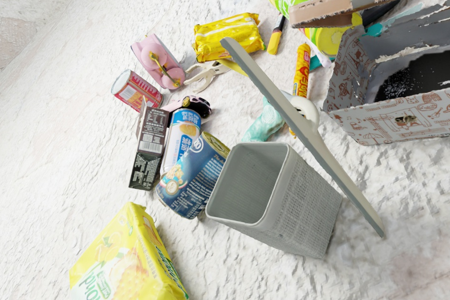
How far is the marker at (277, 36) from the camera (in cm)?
77.3
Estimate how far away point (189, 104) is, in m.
0.78
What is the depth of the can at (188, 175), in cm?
63.5
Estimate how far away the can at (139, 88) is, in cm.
93.6
